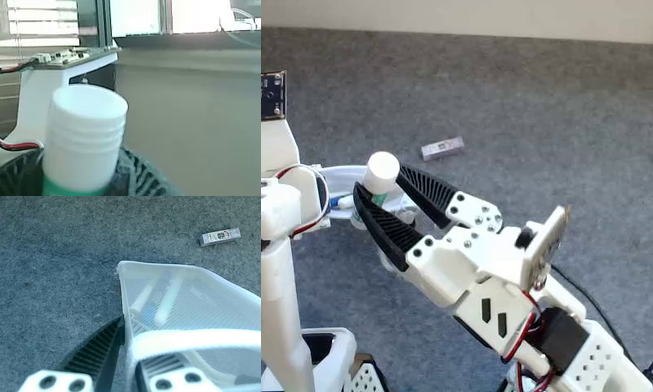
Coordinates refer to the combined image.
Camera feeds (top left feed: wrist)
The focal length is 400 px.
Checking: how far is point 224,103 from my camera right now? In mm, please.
approximately 601 mm
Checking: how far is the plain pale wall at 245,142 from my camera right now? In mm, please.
approximately 585 mm
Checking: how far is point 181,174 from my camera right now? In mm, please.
approximately 690 mm
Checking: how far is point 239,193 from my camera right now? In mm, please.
approximately 604 mm
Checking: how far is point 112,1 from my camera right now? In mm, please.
approximately 794 mm
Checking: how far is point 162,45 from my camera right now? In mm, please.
approximately 651 mm
